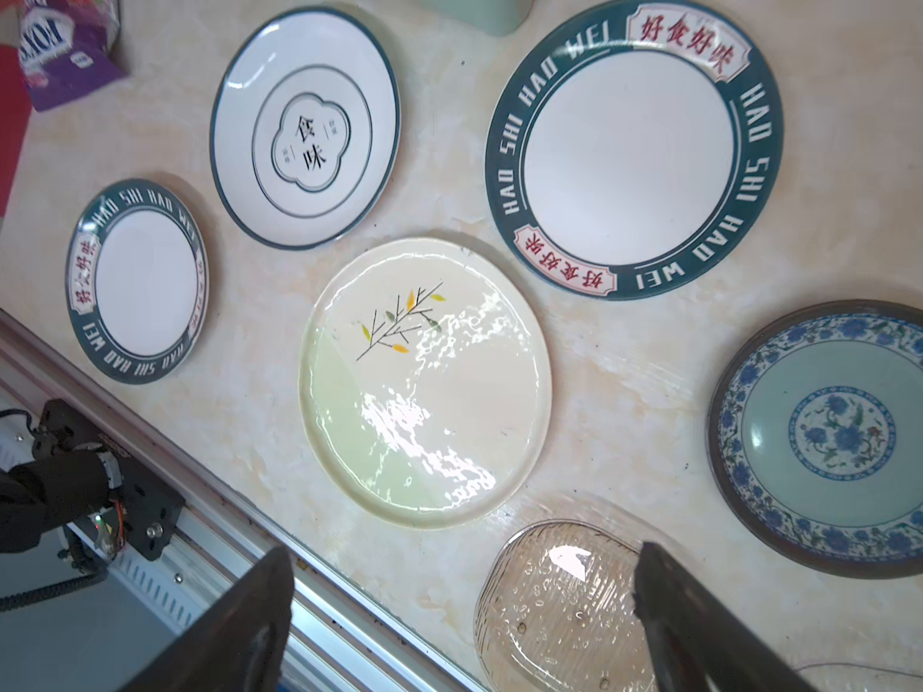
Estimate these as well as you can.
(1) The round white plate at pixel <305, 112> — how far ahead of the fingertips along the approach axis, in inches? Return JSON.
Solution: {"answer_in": 12.8}
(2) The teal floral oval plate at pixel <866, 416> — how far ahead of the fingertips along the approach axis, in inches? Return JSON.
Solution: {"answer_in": 5.4}
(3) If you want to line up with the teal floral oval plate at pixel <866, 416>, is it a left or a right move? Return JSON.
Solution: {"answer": "right"}
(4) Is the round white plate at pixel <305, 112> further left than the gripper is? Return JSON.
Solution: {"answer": true}
